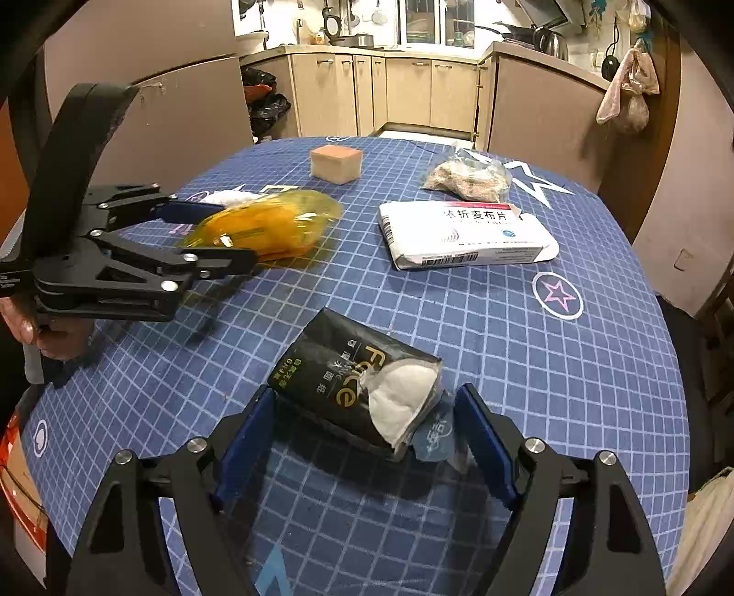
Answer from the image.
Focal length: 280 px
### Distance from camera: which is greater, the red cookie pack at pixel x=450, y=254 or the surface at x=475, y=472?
I can't answer that: there isn't a red cookie pack in the photo.

### Say whether the surface at x=399, y=70 sits closer to the lens than the surface at x=539, y=145 does. Reply YES or NO.
NO

### Point to any bag, then give the depth in centimeters.
x=266, y=225, 16.1 cm

### Where in the image do you see the black tissue pack, and how far from the camera (in centimeters)?
x=348, y=380, 10.0 cm

